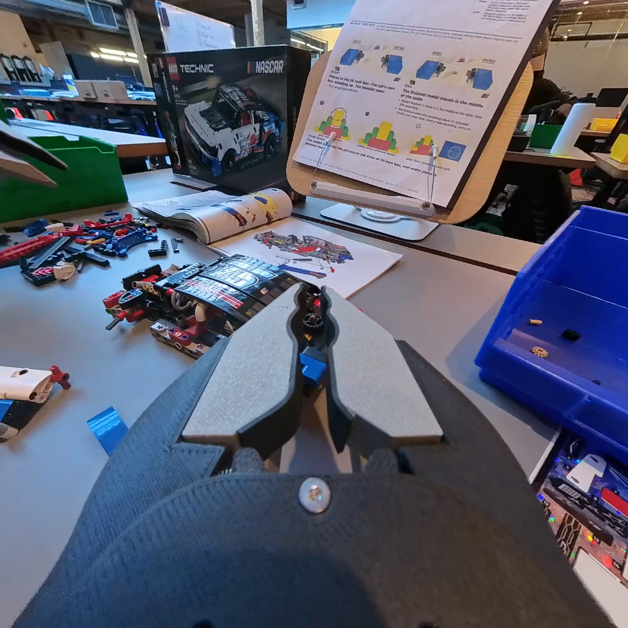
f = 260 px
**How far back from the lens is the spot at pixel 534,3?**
357 mm

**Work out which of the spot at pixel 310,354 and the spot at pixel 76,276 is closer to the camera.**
The spot at pixel 310,354

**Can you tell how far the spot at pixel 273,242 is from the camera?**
430 mm

